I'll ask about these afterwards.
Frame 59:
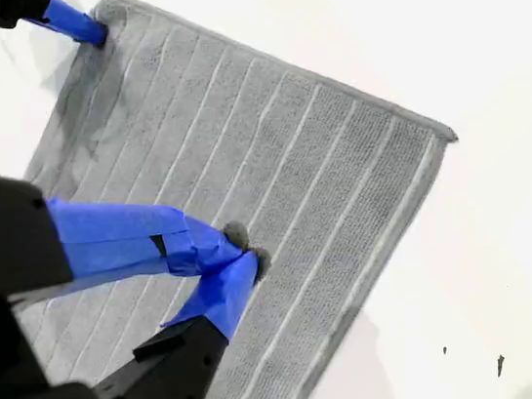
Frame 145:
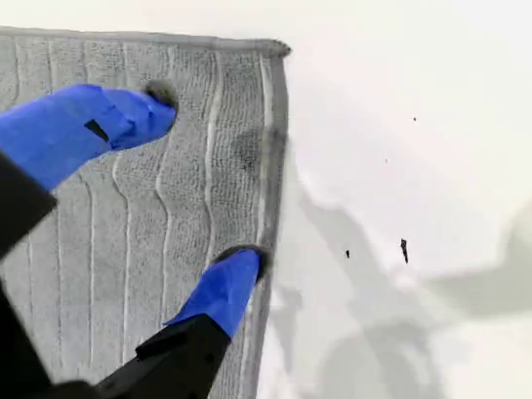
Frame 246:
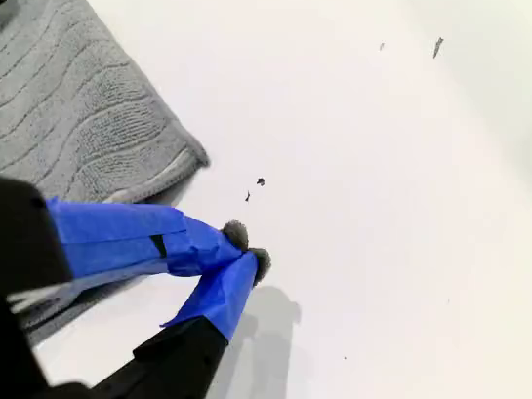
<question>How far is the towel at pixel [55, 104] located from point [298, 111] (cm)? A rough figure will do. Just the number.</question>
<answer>14</answer>
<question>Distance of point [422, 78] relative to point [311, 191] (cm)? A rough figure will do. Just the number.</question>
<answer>6</answer>
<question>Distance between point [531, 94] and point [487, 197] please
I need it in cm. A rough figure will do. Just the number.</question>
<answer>4</answer>
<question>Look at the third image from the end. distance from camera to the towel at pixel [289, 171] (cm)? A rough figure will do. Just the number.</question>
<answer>24</answer>
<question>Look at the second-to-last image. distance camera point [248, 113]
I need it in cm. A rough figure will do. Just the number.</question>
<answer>18</answer>
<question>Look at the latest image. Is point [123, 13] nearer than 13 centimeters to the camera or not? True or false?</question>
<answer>false</answer>
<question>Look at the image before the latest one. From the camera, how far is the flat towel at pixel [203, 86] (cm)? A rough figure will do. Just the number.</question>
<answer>18</answer>
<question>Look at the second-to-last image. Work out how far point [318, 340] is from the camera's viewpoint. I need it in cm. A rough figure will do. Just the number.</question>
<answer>19</answer>
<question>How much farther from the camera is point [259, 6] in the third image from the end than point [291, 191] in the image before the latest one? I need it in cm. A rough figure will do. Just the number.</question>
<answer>8</answer>
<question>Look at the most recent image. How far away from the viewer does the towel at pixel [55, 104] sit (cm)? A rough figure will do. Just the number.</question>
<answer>24</answer>
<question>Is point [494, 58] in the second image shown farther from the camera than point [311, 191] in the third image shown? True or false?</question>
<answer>false</answer>
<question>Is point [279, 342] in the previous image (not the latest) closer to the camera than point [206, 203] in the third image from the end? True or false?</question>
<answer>true</answer>
